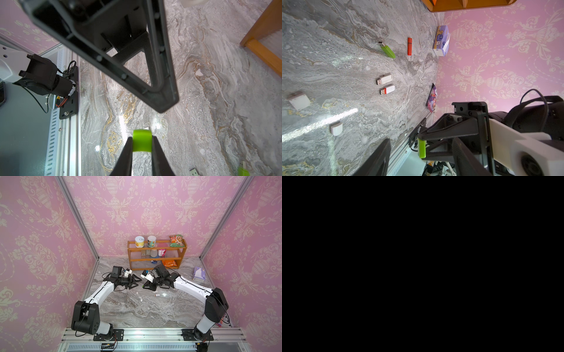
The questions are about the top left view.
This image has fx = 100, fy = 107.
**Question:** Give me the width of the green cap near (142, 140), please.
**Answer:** Maybe 1.7 centimeters.

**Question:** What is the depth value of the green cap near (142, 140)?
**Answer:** 8.9 centimeters or so.

